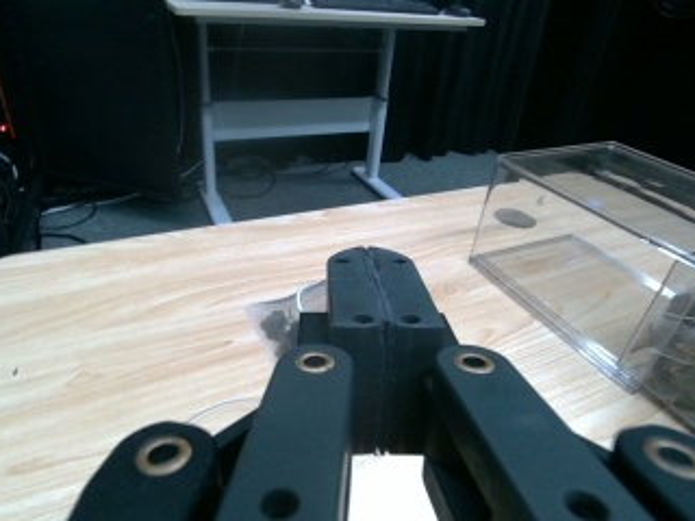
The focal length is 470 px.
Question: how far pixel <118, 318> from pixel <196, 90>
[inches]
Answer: 61.2 inches.

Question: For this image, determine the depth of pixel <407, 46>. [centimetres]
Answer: 208.5 centimetres.

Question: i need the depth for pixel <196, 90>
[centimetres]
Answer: 170.7 centimetres.

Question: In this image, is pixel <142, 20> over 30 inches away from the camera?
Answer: Yes.

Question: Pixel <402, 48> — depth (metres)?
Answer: 2.083 metres.

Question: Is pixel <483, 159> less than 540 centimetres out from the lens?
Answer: Yes.

